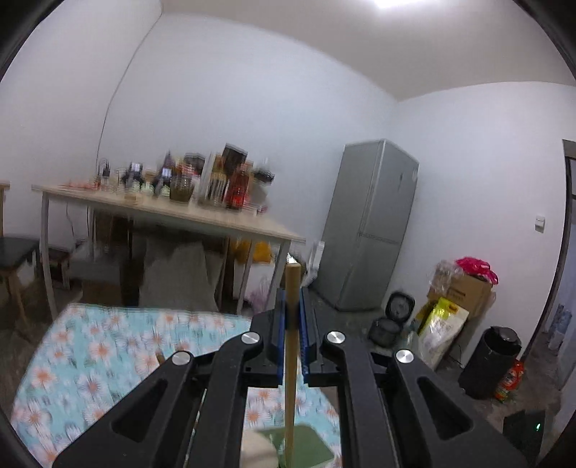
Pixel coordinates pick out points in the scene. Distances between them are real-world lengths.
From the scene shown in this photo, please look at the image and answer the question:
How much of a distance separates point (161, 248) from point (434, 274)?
1.926 metres

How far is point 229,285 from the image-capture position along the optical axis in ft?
5.228

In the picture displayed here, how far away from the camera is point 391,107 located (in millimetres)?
2309

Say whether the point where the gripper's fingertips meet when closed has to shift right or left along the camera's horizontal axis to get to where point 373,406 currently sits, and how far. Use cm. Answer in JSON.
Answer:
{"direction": "right", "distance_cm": 2.4}

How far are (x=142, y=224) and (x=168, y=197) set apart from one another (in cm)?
77.2

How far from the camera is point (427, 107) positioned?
6.082 ft

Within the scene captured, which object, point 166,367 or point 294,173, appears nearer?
point 166,367

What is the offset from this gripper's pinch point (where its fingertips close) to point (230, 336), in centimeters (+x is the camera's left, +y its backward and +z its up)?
(13.6, -34.7, -18.7)

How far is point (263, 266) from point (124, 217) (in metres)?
1.223

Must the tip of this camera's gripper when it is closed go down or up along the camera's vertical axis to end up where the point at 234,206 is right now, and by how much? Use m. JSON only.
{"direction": "up", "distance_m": 0.234}

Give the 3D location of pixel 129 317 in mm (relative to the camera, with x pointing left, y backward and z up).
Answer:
(364, -393, -172)

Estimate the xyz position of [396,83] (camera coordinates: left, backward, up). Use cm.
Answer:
(-136.5, -200.4, 200.0)

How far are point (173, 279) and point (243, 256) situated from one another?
0.641 metres

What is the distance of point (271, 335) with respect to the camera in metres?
0.084

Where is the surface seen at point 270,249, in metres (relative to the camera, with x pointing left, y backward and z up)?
(0.152, -1.896, -0.059)

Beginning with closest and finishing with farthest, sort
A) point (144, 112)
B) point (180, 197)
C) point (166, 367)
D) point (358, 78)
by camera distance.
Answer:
point (166, 367)
point (180, 197)
point (144, 112)
point (358, 78)

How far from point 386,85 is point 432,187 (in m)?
1.507

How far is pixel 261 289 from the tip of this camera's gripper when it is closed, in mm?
1480

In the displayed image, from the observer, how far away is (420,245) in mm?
1888

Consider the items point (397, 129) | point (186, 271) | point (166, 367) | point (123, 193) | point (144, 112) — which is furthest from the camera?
point (397, 129)

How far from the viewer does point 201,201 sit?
44.12 inches

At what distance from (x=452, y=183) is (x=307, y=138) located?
4.933ft

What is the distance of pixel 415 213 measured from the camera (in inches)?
78.45

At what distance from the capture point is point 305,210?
2.258 m

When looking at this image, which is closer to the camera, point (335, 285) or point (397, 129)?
point (335, 285)

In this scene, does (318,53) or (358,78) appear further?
(358,78)

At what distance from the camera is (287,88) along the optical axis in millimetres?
1856
